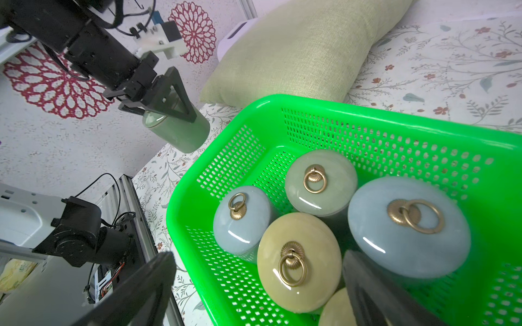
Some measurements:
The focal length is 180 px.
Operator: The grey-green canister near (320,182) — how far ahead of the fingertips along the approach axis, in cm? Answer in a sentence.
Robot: The forward distance from the fingertips along the approach axis to the grey-green canister near (320,182) is 10.3 cm.
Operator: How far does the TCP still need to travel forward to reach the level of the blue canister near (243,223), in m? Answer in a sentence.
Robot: The fingertips would draw level with the blue canister near (243,223) after a forward move of 0.096 m.
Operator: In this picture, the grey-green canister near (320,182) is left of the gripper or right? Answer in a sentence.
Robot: To center on the grey-green canister near (320,182), the arm must translate right.
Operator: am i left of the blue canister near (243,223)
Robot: No
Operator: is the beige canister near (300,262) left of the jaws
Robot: No
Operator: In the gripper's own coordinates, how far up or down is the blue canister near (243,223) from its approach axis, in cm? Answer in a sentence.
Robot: The TCP, moving up or down in the gripper's own frame to center on the blue canister near (243,223), needs to go 6.8 cm down.
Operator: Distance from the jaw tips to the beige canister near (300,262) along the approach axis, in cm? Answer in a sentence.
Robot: Along the gripper's pointing direction, the beige canister near (300,262) lies ahead of the fingertips by 4.3 cm.
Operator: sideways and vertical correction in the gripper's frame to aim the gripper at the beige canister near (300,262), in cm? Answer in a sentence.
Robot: The sideways and vertical offset from the gripper's axis to the beige canister near (300,262) is 3.5 cm to the right and 5.9 cm down.
